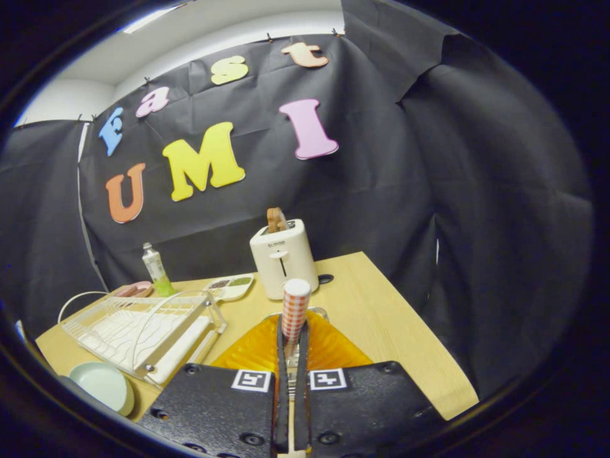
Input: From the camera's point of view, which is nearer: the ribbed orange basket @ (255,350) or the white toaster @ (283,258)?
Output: The ribbed orange basket
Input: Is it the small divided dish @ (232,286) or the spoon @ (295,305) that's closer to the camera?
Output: The spoon
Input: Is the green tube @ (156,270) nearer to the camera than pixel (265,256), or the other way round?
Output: Pixel (265,256)
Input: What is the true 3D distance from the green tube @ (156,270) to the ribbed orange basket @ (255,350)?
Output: 59.8 cm
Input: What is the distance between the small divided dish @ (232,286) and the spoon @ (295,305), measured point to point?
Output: 51.4 cm
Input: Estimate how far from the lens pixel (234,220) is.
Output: 73.3 cm
